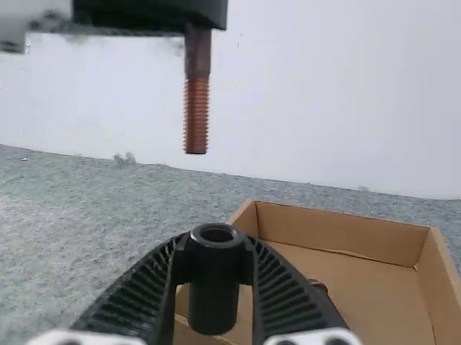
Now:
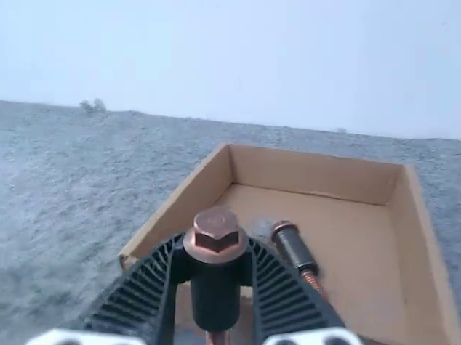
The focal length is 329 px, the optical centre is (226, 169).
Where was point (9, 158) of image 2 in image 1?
[47, 206]
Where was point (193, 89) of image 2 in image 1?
[220, 146]
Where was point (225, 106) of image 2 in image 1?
[250, 162]
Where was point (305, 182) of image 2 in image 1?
[330, 240]
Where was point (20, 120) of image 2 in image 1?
[58, 170]
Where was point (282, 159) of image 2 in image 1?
[308, 216]
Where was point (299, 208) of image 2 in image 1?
[326, 266]
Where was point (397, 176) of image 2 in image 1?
[424, 238]
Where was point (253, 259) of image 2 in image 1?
on the gripper
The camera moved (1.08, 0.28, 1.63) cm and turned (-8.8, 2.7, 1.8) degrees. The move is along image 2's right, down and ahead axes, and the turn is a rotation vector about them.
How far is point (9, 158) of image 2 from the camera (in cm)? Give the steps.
In image 1: (47, 206)
Lens distortion: small
Without the rotation = (47, 206) rotated by (8.8, -2.7, -1.8) degrees = (28, 162)
Parallax in x = 28 - 9 = 19 px
Pixels from centre = 28 - 226 = -198 px
Depth = (focal length × move right - pixels from centre × move ahead) / parallax = (329 × 1.08 - (-198) × 1.63) / 19 = (355.32 - (-322.74)) / 19 = 678.06 / 19 = 35.7 cm
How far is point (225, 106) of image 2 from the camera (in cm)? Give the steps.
In image 1: (250, 162)
Lens distortion: small
Without the rotation = (250, 162) rotated by (8.8, -2.7, -1.8) degrees = (234, 110)
Parallax in x = 234 - 225 = 9 px, too small to triangulate
Depth by eye ≈ 42.1 cm
